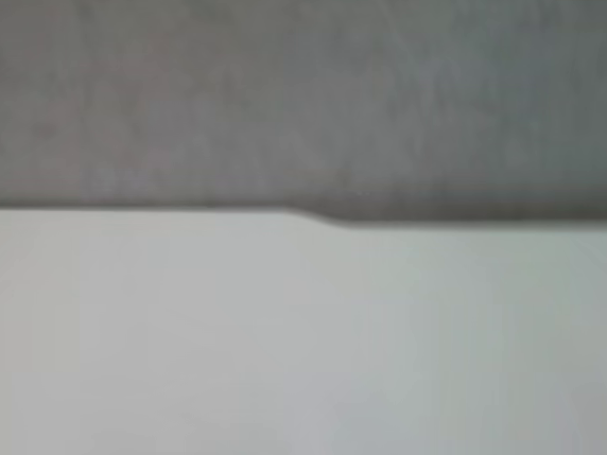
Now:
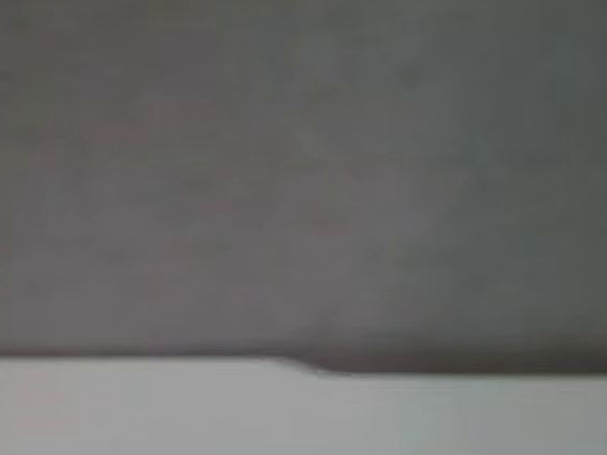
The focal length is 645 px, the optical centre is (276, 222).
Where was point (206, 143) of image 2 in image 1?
out of view
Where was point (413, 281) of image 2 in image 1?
[428, 118]
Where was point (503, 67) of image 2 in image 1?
out of view
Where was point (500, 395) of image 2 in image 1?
[516, 235]
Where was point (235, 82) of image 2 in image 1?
out of view
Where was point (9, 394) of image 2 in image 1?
[4, 246]
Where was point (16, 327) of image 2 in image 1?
[6, 178]
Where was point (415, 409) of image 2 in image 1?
[426, 252]
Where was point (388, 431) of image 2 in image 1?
[398, 274]
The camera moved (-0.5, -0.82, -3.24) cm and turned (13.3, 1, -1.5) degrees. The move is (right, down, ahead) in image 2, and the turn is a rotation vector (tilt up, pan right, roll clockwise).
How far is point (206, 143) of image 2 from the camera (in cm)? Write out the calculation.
In image 1: out of view, so can't triangulate
Depth ≈ 41.8 cm
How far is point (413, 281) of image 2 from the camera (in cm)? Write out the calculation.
In image 1: (428, 118)
Lens distortion: small
Corrected for the turn = (428, 118) rotated by (-13.3, -1, 1.5) degrees = (415, 273)
Parallax in y = 273 - 281 = -8 px, too small to triangulate
Depth ≈ 46.1 cm
